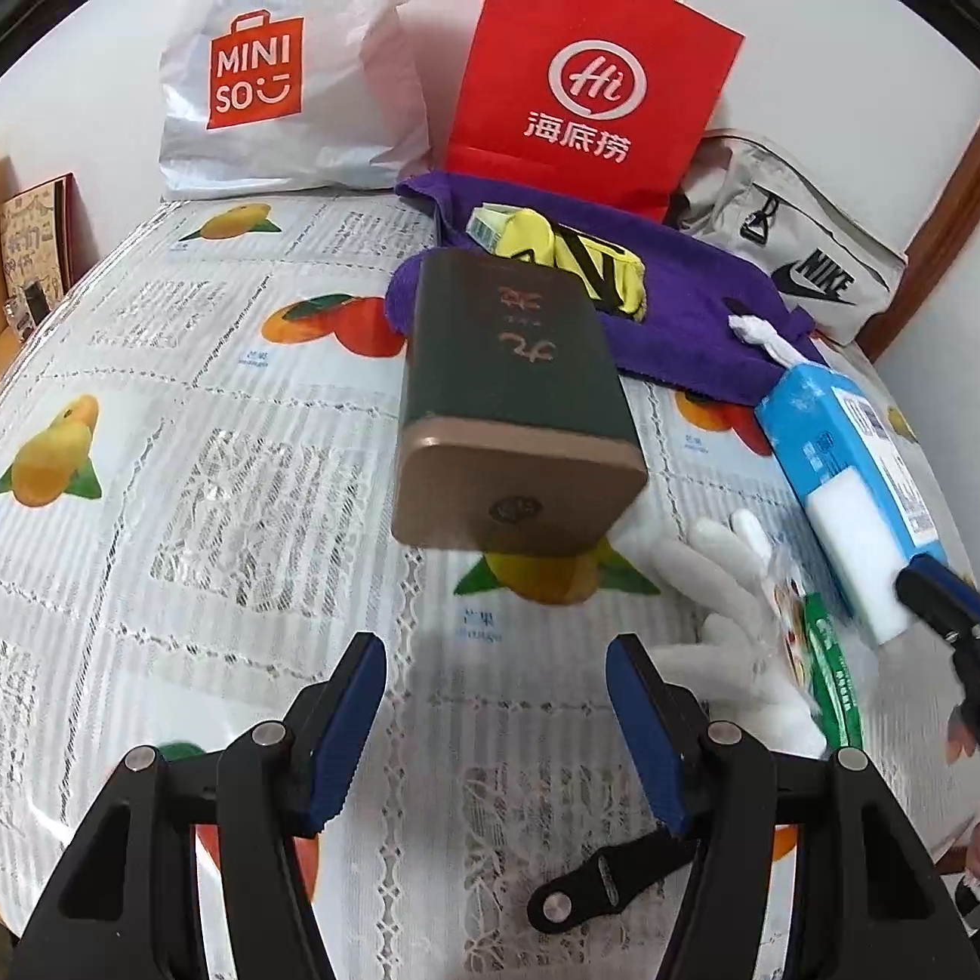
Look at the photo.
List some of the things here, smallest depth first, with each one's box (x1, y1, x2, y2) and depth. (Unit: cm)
1. dark green box: [393, 249, 647, 556]; 13.3 cm
2. white glove: [649, 519, 827, 758]; 14.4 cm
3. blue tissue pack: [755, 363, 947, 563]; 22.7 cm
4. purple cloth: [385, 171, 822, 405]; 23.9 cm
5. yellow black pouch: [467, 204, 646, 321]; 27.2 cm
6. white Nike bag: [680, 130, 907, 344]; 34.8 cm

